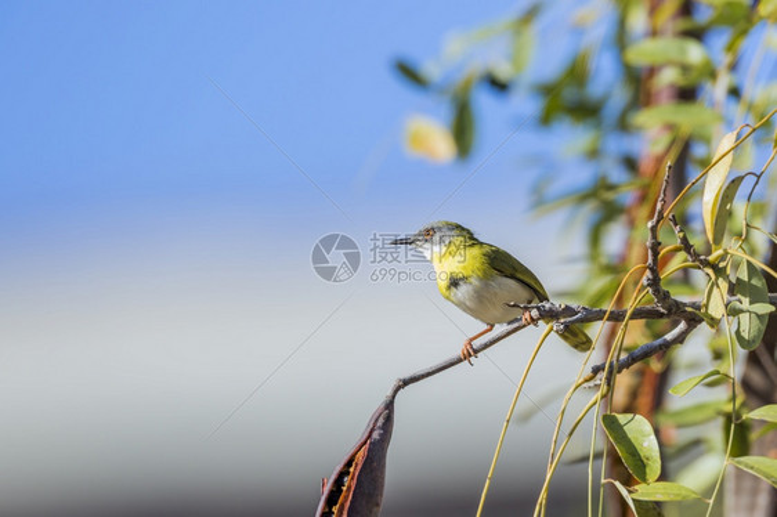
Estimate depth: the bird at (483,281). Measure in cm.
Answer: 72.1
How far is point (575,72) from me, looking through this camera? Measure in cm.
Answer: 72.6
How far is point (696,114) from where the picture was taken? Measure in cm.
Answer: 60.4
At what distance from the camera does point (622,433) appear? Measure in cm.
Answer: 45.9
Is point (738,324) less than 60 cm from the camera?
Answer: Yes
What's the 3D distance the bird at (483,281) to point (575,72)? Measure in cm.
Answer: 11.8
